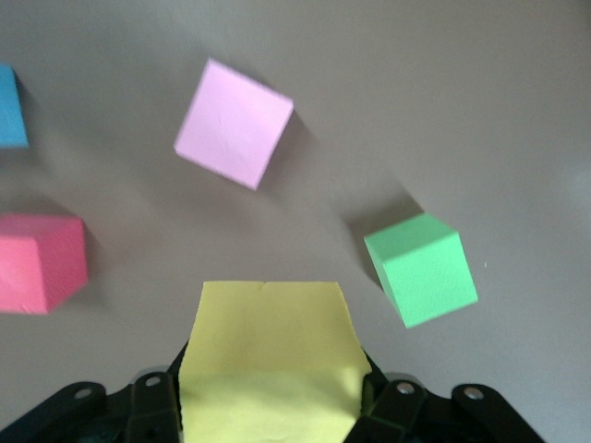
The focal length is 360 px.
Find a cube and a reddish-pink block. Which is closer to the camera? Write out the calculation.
Cube: pixel (236, 119), depth ≈ 23.5 cm
Reddish-pink block: pixel (43, 271), depth ≈ 26.5 cm
Compare the depths: 23.5 < 26.5
Answer: cube
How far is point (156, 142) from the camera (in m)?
0.295
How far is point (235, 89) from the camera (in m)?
0.230
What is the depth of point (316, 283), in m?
0.168
